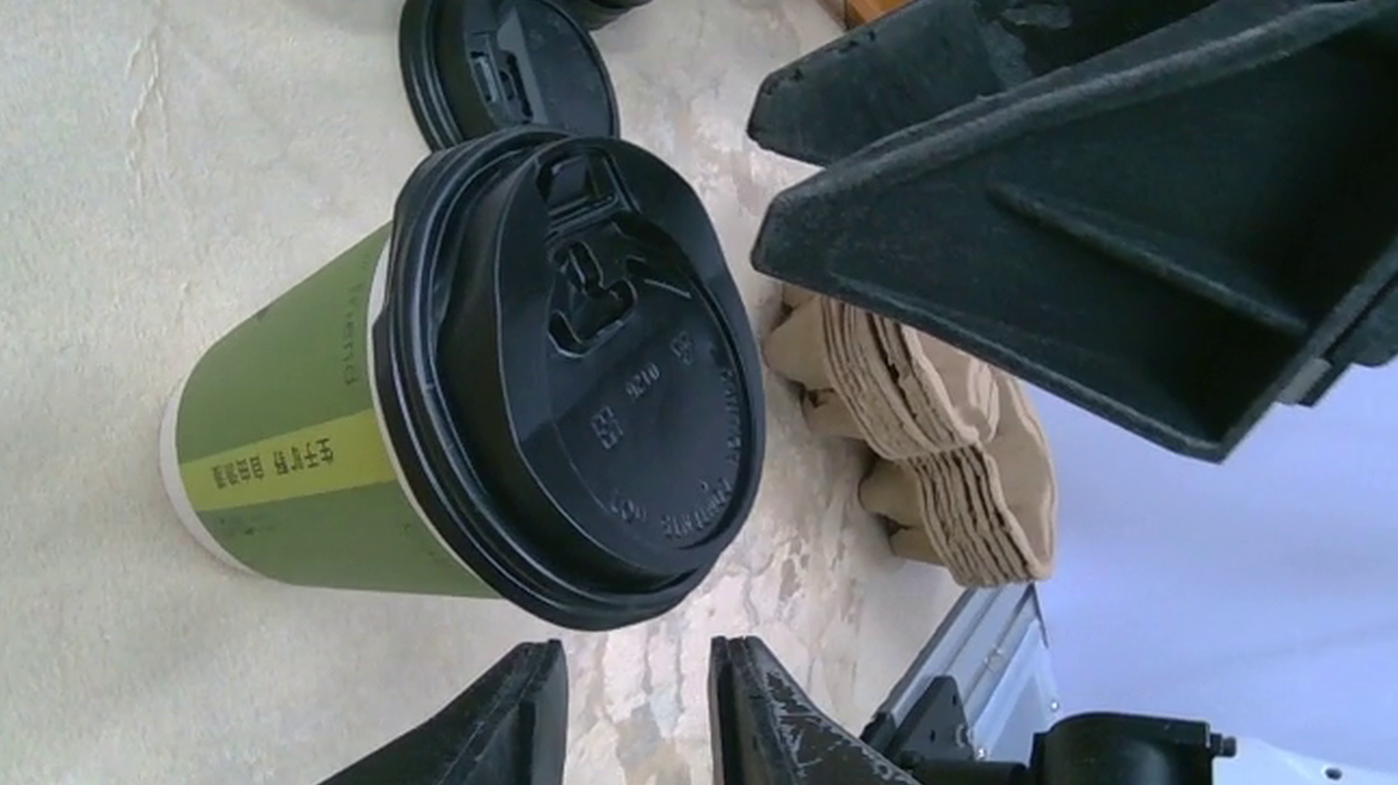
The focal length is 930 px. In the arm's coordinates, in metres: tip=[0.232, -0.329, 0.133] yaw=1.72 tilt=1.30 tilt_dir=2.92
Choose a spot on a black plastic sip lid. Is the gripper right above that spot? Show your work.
Black plastic sip lid: pixel (571, 396)
Where the gripper would land: (236, 693)
Error right in the image ≈ -0.014 m, ignoring height (the point only appears right of the landing spot because of the viewpoint)
Error up in the image ≈ 0.042 m
Image right, in the arm's axes = (cos(yaw), sin(yaw)) = (cos(1.72), sin(1.72)) = (-0.149, 0.989)
Image up, in the arm's axes = (-sin(yaw), cos(yaw)) = (-0.989, -0.149)
Move = error right × image right + error up × image up = -0.014 × (-0.149, 0.989) + 0.042 × (-0.989, -0.149) = (-0.039, -0.020) m
Goal = tip + move = (0.232, -0.329) + (-0.039, -0.020) = (0.193, -0.349) m
Length of the move = √((-0.039)² + (-0.020)²) = 0.044 m
Lined up (within 0.02 m)? 0.044 ≥ 0.02, so no
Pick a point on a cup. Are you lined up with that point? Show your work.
Cup: pixel (469, 429)
Where the gripper would land: (236, 693)
Error right in the image ≈ -0.031 m, ignoring height (the point only appears right of the landing spot because of the viewpoint)
Error up in the image ≈ 0.032 m
Image right, in the arm's axes = (cos(yaw), sin(yaw)) = (cos(1.72), sin(1.72)) = (-0.149, 0.989)
Image up, in the arm's axes = (-sin(yaw), cos(yaw)) = (-0.989, -0.149)
Move = error right × image right + error up × image up = -0.031 × (-0.149, 0.989) + 0.032 × (-0.989, -0.149) = (-0.027, -0.035) m
Goal = tip + move = (0.232, -0.329) + (-0.027, -0.035) = (0.205, -0.364) m
Length of the move = √((-0.027)² + (-0.035)²) = 0.044 m
Lined up (within 0.02 m)? 0.044 ≥ 0.02, so no
